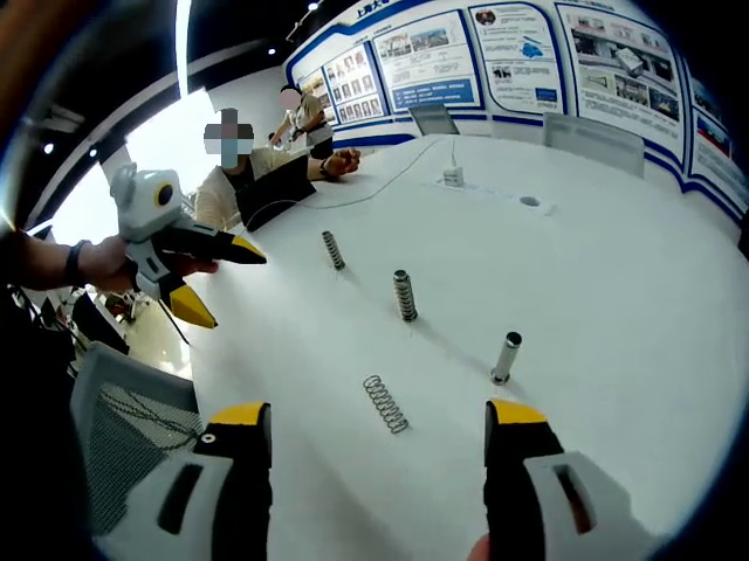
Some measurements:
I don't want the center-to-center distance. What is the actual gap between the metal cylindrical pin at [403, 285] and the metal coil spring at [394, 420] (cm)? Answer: approx. 6.7 centimetres
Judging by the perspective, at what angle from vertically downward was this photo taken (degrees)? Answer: approx. 51°
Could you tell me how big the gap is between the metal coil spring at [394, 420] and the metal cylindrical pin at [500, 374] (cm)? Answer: approx. 7.5 centimetres
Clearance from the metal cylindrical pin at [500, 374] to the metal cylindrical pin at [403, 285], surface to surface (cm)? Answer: approx. 9.4 centimetres
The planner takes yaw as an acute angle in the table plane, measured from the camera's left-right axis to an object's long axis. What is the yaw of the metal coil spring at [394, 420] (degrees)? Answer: approx. 64°
